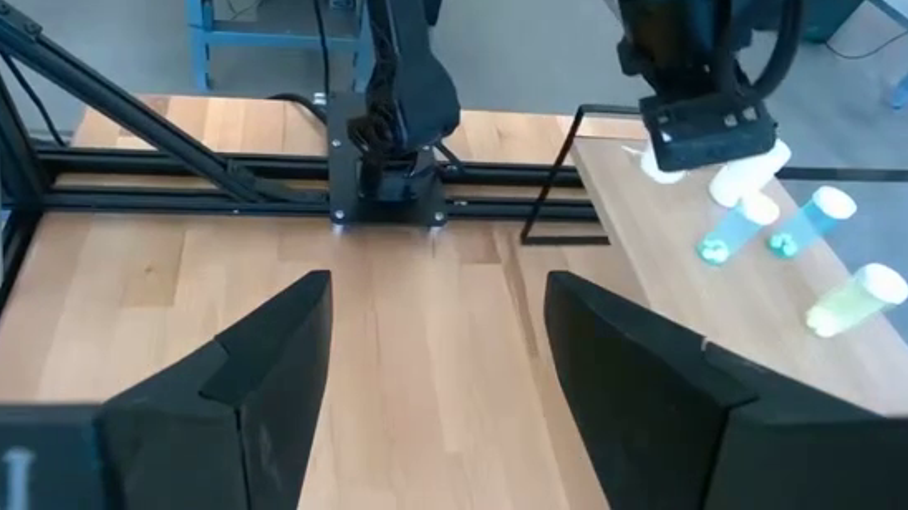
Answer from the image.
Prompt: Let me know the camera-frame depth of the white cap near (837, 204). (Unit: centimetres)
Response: 39.6 cm

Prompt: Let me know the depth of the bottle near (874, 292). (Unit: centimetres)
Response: 34.7 cm

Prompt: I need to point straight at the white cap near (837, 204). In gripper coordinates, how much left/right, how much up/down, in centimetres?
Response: Right: 33.5 cm and down: 8.2 cm

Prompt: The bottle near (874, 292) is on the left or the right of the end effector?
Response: Right

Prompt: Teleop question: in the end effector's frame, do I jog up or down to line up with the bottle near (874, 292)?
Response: Down

